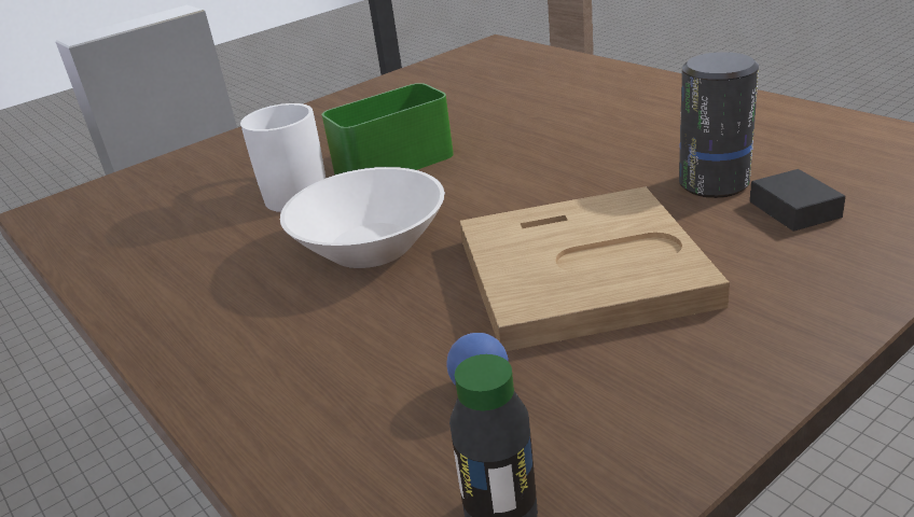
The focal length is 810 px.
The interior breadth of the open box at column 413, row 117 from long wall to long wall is 65 mm.
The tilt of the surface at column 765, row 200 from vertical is 0 deg.
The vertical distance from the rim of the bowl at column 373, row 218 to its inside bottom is 43 mm.
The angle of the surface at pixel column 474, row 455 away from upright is 0 deg.
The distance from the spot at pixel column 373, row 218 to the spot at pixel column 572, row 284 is 248 mm.
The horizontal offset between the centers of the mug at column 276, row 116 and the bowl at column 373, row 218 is 154 mm.
